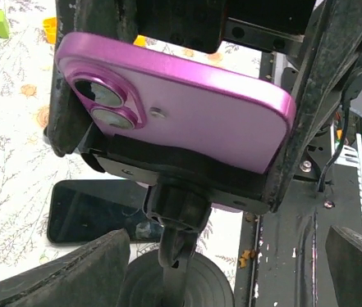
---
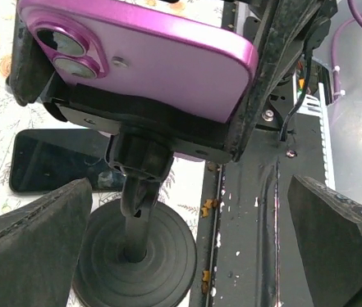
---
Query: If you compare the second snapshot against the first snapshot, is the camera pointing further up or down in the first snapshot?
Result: Up
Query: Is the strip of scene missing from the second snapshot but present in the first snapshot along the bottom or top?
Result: Top
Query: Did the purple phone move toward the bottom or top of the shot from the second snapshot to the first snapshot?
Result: Bottom
